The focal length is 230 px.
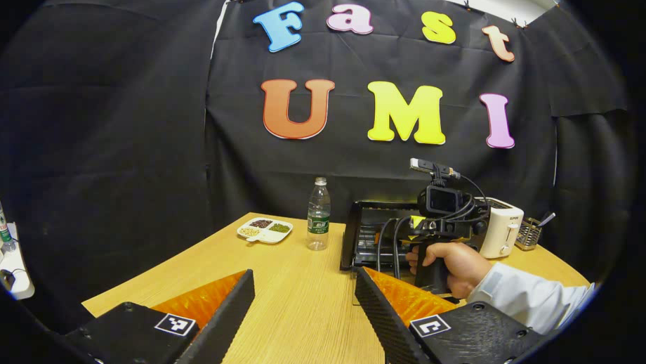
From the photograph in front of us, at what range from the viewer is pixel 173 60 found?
0.579 metres

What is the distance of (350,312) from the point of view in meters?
0.338

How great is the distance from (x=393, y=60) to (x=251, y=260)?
100.9 cm

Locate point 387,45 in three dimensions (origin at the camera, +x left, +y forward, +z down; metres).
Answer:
(-0.303, 0.810, -0.695)

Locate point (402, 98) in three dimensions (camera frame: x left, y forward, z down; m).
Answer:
(-0.338, 0.838, -0.390)

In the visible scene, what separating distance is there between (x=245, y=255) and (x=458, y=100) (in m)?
1.044

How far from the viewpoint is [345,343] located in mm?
257

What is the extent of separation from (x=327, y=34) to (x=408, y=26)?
40.9cm

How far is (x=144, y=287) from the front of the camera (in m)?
0.287

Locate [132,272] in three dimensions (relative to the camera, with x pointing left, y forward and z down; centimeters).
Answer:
(68.2, 52.7, 38.5)

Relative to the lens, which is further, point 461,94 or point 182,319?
point 461,94

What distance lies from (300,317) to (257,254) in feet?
0.806

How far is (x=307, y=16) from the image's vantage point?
79.5 cm

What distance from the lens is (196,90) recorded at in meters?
0.720

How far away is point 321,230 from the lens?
588 millimetres

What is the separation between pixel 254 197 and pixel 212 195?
7.49 inches

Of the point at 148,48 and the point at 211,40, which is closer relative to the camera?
the point at 148,48

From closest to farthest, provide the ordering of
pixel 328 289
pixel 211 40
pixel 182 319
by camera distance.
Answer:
pixel 182 319, pixel 328 289, pixel 211 40

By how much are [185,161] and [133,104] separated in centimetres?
33.3

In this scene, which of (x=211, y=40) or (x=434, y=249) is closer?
(x=434, y=249)

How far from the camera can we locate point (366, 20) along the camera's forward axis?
79.2 centimetres

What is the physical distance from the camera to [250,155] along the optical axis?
2.907 feet

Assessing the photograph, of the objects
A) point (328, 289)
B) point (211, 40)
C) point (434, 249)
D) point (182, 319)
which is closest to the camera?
point (182, 319)
